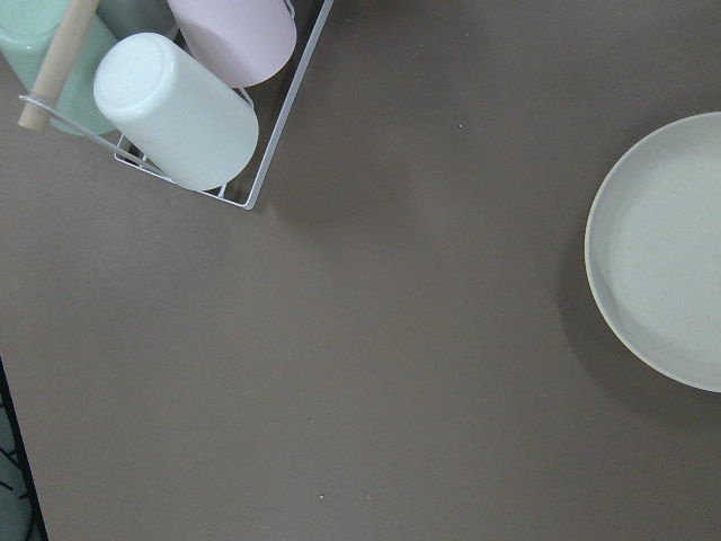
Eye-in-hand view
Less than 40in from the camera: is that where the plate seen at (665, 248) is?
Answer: Yep.
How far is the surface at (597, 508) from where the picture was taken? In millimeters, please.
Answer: Measured from the camera, the surface at (597, 508) is 388mm away.
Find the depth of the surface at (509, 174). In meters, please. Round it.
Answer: The range from the camera to the surface at (509, 174) is 0.42m.
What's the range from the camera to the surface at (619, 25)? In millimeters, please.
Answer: The surface at (619, 25) is at a depth of 413mm.
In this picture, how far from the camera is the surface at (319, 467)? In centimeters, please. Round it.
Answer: The surface at (319, 467) lies at roughly 42cm from the camera.
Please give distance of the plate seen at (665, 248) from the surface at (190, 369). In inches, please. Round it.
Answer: Taking depth into account, the plate seen at (665, 248) and the surface at (190, 369) are 15in apart.
